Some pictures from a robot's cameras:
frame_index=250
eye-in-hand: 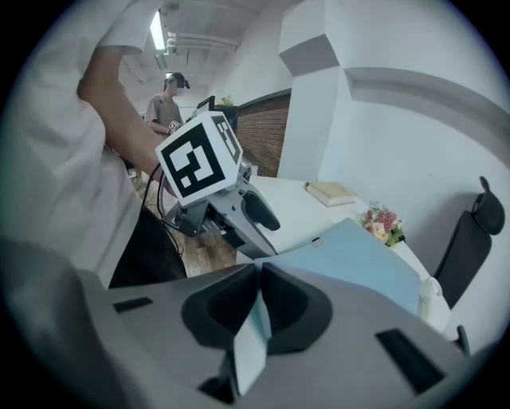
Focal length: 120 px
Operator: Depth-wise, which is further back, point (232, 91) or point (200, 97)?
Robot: Point (200, 97) is the more distant one.
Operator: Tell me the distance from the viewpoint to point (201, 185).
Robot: Approximately 0.100 metres.
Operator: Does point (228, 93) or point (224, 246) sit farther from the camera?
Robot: Point (228, 93) is further.
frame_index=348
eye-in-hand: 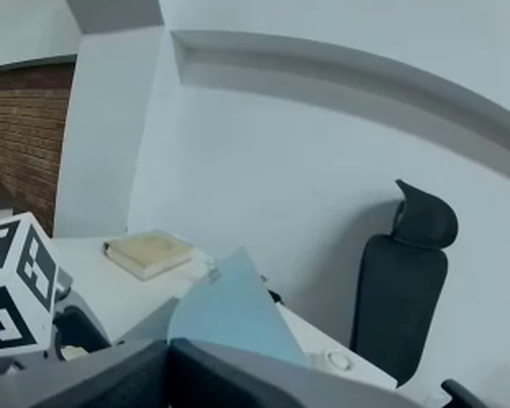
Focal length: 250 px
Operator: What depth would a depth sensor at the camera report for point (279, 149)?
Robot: About 0.897 metres from the camera.
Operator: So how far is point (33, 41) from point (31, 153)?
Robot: I'd say 0.626 metres.
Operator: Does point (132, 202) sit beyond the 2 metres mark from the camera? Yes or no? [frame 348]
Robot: No
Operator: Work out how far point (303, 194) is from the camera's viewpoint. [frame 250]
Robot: It's roughly 0.503 metres from the lens.
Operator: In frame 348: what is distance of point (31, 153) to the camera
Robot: The depth is 0.985 metres.
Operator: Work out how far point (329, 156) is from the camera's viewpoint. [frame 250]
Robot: Roughly 0.664 metres.
